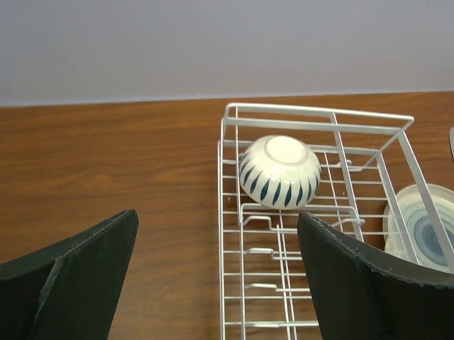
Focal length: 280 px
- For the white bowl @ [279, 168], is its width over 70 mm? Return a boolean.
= true
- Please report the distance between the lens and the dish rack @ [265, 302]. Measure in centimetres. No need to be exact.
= 36
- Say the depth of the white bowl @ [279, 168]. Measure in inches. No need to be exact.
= 13
